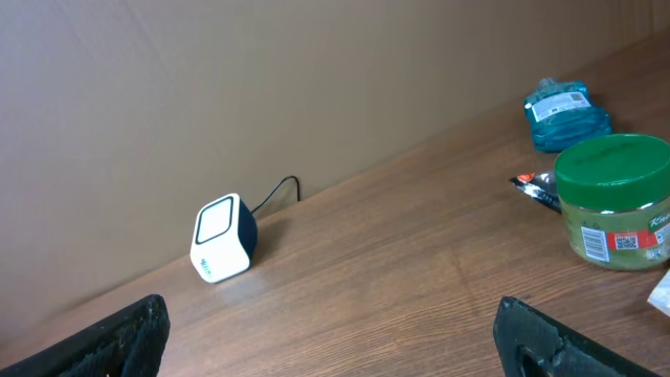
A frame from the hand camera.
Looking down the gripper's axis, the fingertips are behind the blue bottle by 33.0 centimetres.
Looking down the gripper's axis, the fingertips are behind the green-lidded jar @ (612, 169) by 14.6 centimetres.
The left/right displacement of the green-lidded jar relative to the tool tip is 19.3 centimetres to the right.
